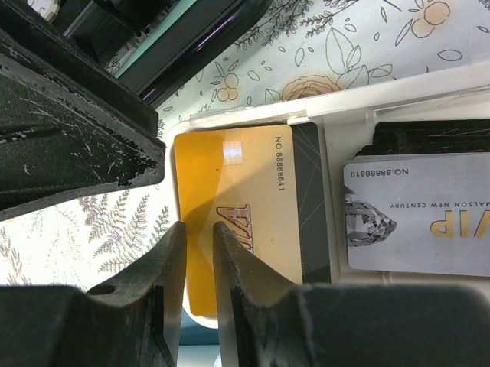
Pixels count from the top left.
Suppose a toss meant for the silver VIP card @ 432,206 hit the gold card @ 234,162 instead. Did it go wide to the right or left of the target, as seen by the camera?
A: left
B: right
A
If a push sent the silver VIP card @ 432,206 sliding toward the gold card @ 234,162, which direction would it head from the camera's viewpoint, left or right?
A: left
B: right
A
